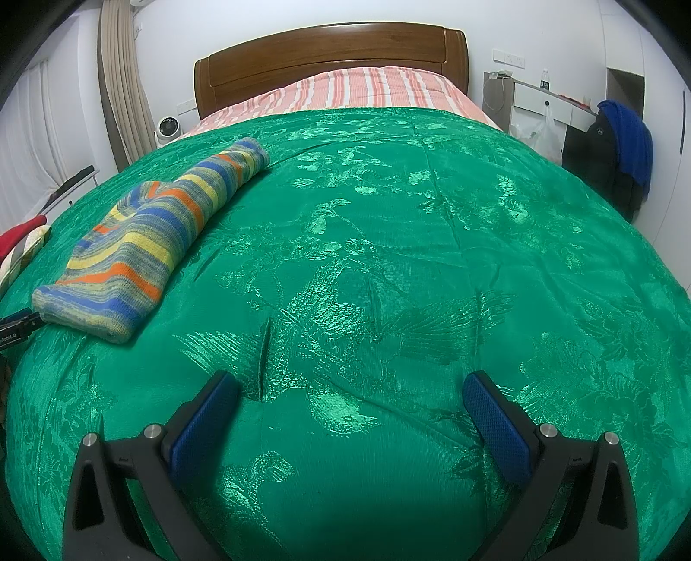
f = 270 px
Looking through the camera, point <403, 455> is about 8 centimetres away.
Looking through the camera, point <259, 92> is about 128 centimetres away.
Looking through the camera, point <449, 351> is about 10 centimetres away.
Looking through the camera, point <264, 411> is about 9 centimetres away.
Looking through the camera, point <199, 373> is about 10 centimetres away.
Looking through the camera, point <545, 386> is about 8 centimetres away.
